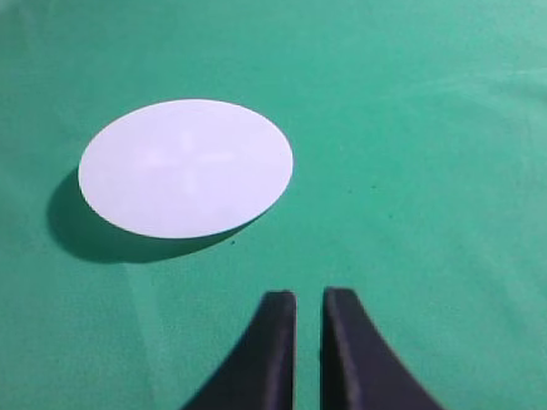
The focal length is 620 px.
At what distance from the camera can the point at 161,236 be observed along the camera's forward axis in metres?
0.309

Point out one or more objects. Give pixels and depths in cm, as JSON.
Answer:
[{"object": "plate", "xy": [186, 167], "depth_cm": 35.0}]

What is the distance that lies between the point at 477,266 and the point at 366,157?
9.5 centimetres

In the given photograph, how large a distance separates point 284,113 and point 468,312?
18.0 cm

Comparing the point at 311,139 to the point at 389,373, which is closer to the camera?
the point at 389,373

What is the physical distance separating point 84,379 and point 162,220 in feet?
0.284

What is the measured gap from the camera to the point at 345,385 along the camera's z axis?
0.281ft

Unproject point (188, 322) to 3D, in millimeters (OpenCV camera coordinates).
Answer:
(-37, 52, 279)

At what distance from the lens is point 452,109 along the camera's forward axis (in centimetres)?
36.8

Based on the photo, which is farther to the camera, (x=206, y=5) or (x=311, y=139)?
(x=206, y=5)

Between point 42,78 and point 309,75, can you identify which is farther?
point 42,78

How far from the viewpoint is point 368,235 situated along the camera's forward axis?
0.303 metres

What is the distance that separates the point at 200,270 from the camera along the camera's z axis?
11.85 inches

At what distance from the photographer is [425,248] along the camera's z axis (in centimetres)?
29.2

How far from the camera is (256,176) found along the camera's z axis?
341 mm

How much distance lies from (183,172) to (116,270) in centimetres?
6.8

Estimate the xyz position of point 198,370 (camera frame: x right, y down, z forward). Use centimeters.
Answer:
(-3.1, 6.8, 26.1)

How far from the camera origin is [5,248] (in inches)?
12.97
